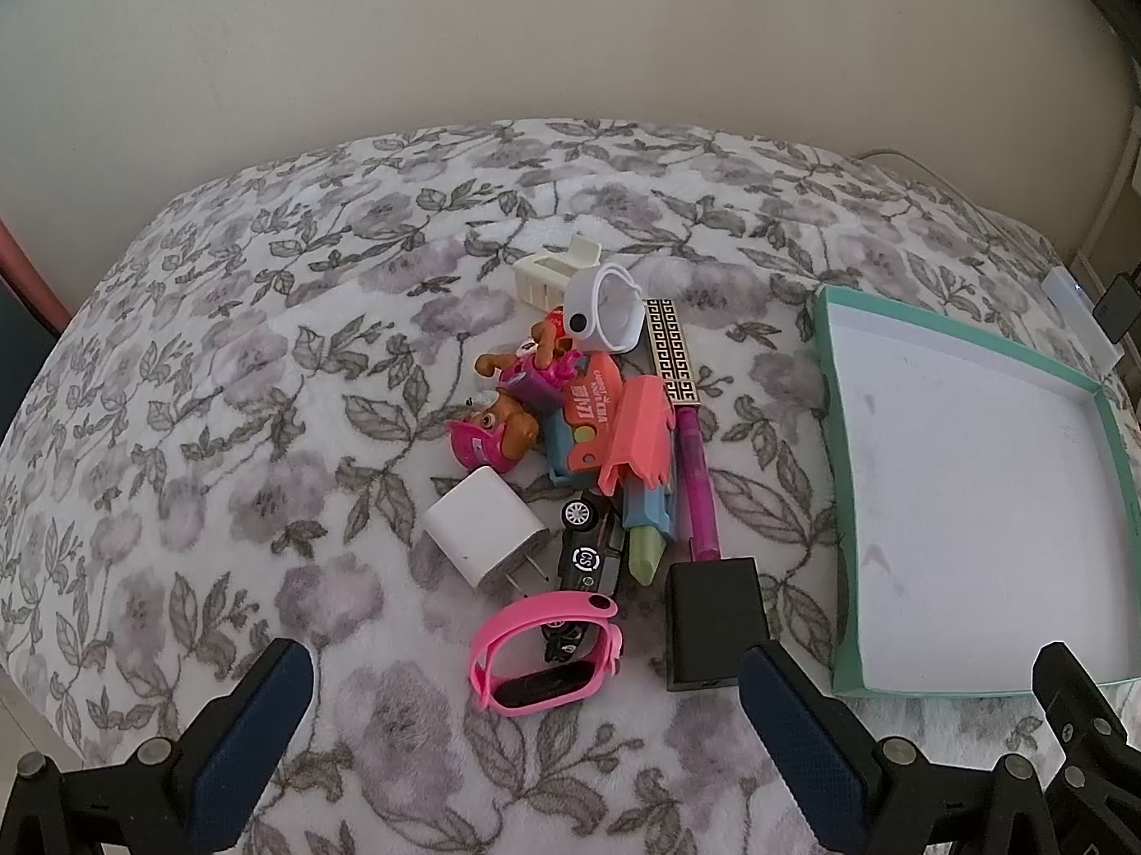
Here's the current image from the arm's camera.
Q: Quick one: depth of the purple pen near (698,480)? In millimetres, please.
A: 221
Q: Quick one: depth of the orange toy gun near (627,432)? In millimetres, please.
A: 203
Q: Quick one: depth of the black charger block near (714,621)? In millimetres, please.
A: 188
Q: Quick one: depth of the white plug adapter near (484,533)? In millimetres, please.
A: 221
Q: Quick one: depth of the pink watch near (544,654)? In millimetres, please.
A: 200
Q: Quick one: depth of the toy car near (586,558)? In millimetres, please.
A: 205
